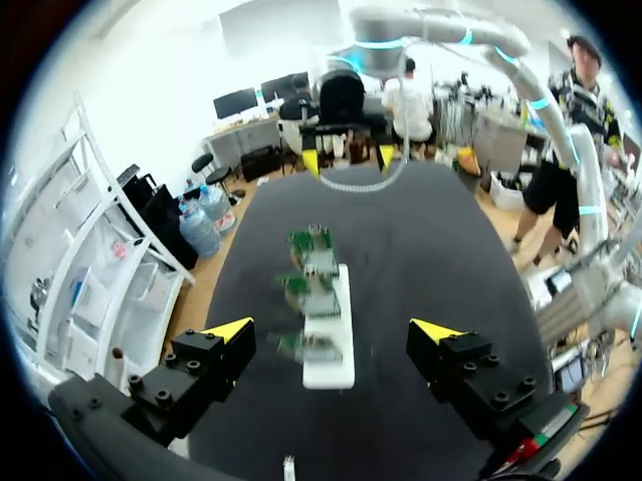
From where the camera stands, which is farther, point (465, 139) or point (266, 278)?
point (465, 139)

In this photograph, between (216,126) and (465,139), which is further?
(216,126)

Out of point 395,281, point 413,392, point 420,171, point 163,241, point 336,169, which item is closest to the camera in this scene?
point 413,392

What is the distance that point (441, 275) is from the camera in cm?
35.6

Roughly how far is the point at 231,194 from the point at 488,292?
2.495 m

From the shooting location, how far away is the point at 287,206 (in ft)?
1.973

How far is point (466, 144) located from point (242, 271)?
7.761 ft

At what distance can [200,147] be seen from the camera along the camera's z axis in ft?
6.940

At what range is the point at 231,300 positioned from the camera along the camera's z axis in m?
0.415

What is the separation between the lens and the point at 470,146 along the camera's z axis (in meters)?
1.606

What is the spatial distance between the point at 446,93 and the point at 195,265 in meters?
3.167

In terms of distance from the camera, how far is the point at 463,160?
134.3 centimetres

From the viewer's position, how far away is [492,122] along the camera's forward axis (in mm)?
1125

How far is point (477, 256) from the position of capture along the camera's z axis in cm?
35.9

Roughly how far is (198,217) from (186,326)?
0.835 m

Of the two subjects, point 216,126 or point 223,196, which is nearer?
point 223,196

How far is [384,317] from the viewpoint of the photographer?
1.086 feet

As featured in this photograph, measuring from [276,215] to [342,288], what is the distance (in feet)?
0.992

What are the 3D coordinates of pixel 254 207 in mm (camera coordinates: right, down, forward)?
(-208, -104, 637)

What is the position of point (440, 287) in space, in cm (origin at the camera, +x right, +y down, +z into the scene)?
(22.1, 8.7, 34.1)

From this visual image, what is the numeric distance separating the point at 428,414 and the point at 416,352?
0.259m

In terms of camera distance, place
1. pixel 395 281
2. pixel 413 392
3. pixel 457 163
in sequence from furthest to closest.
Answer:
pixel 457 163 → pixel 395 281 → pixel 413 392

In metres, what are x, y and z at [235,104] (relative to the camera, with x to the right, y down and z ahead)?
(-1.150, -1.795, 2.218)
